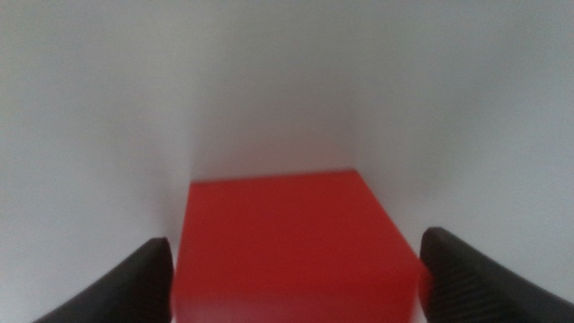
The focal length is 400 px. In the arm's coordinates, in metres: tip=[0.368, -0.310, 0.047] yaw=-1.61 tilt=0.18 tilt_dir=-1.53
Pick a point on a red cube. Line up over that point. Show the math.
Red cube: pixel (291, 247)
Where the gripper would land: (304, 261)
Offset right in the picture ≈ -0.006 m
Offset up in the picture ≈ 0.015 m
Picture right, in the arm's axes = (cos(yaw), sin(yaw)) = (cos(-1.61), sin(-1.61)) = (-0.039, -0.999)
Picture up, in the arm's axes = (-sin(yaw), cos(yaw)) = (0.999, -0.039)
Move = offset right * picture right + offset up * picture up = -0.006 * (-0.039, -0.999) + 0.015 * (0.999, -0.039) = (0.015, 0.005) m
New position = tip + move = (0.368, -0.310) + (0.015, 0.005) = (0.383, -0.305) m
Distance to move = sqrt(0.015^2 + 0.005^2) = 0.016 m
Lined up already (within 0.02 m)? 0.016 < 0.02, so yes
